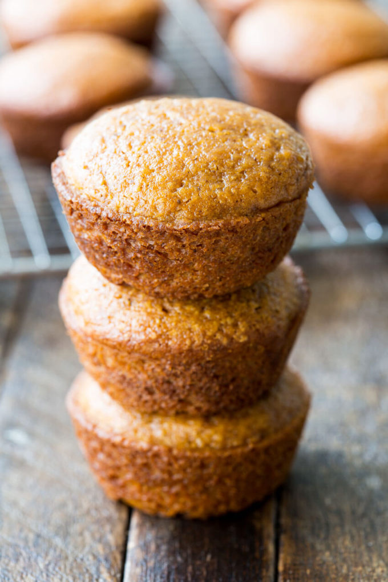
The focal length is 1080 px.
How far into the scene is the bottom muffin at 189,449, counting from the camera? 308 millimeters
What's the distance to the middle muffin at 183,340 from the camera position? 289 millimeters
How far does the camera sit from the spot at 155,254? 276 millimeters
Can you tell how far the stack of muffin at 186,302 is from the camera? 294 millimeters
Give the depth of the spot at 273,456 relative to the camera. 321 millimeters
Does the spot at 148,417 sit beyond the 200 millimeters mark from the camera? yes
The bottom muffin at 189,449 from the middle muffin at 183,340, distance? 37 millimeters
